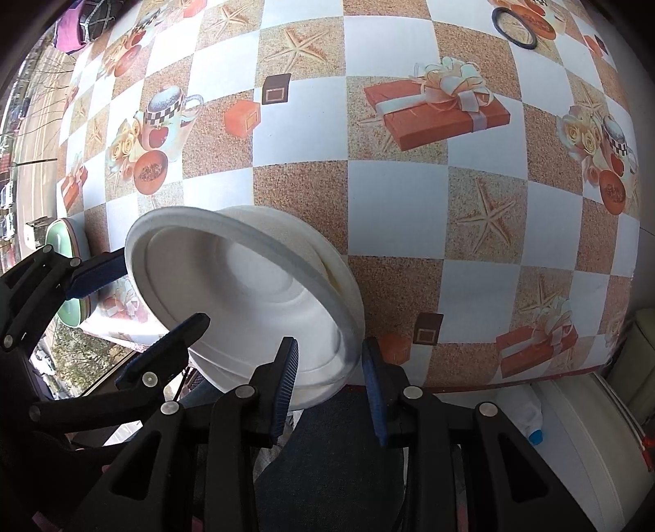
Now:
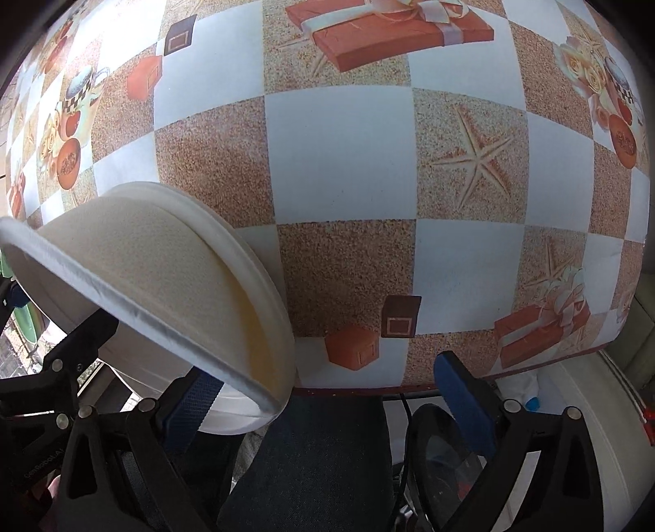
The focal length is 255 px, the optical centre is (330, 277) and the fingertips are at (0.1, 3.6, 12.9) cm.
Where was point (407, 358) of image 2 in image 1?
[430, 362]
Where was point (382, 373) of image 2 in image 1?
[412, 373]
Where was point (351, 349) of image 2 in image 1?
[389, 351]
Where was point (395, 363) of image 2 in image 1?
[421, 364]
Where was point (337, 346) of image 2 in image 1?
[380, 347]
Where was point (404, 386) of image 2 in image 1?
[425, 386]
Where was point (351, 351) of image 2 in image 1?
[389, 353]
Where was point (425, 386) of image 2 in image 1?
[441, 388]
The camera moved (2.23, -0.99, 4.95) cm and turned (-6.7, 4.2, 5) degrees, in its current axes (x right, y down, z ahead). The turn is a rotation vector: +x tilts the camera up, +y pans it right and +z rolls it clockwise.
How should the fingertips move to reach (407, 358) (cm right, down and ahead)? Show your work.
Match in image 1: (430, 362)
Lens distortion: too large to triangulate
Depth ≈ 13.4 cm
Right of the camera ≈ 4.4 cm
Down from the camera ≈ 4.6 cm
From the fingertips = (right, down, depth) - fingertips = (4.4, 4.6, 13.4) - (0.1, 3.6, 12.9) = (4.3, 1.0, 0.5) cm
Between the fingers? maybe
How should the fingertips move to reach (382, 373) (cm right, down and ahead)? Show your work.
Match in image 1: (412, 373)
Lens distortion: too large to triangulate
Depth ≈ 14.0 cm
Right of the camera ≈ 3.1 cm
Down from the camera ≈ 5.6 cm
From the fingertips = (right, down, depth) - fingertips = (3.1, 5.6, 14.0) - (0.1, 3.6, 12.9) = (3.0, 2.0, 1.1) cm
Between the fingers? no
